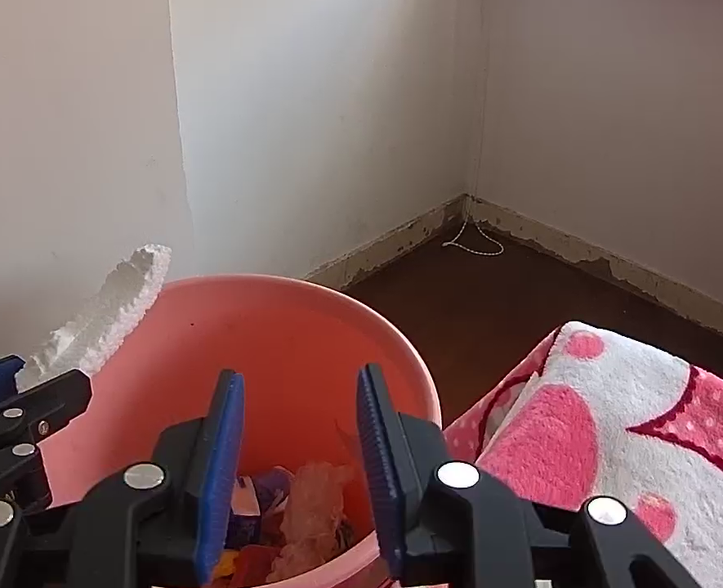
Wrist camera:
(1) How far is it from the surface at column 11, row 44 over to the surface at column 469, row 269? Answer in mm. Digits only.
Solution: 1183
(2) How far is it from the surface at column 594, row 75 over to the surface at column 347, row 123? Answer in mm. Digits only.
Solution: 644
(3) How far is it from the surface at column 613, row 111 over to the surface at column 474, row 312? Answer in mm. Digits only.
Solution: 616
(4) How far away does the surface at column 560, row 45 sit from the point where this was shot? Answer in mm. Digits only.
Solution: 1093
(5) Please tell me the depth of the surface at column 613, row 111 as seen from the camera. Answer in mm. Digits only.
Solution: 1086
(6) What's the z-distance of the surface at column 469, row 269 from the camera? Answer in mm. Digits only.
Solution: 1332
